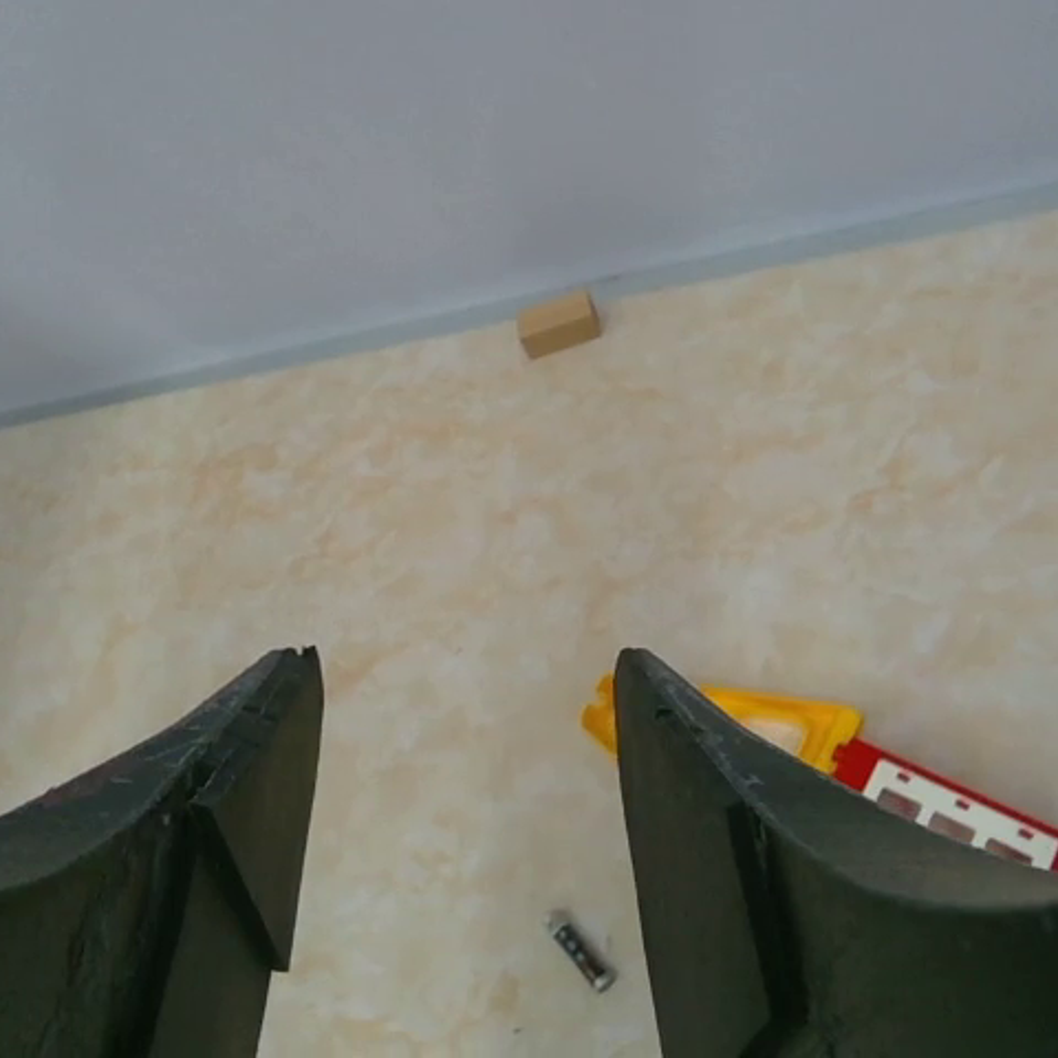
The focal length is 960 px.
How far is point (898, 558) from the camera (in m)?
0.49
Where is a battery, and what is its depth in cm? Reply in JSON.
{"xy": [565, 935], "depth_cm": 45.6}
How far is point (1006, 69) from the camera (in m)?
0.51
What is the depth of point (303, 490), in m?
0.67
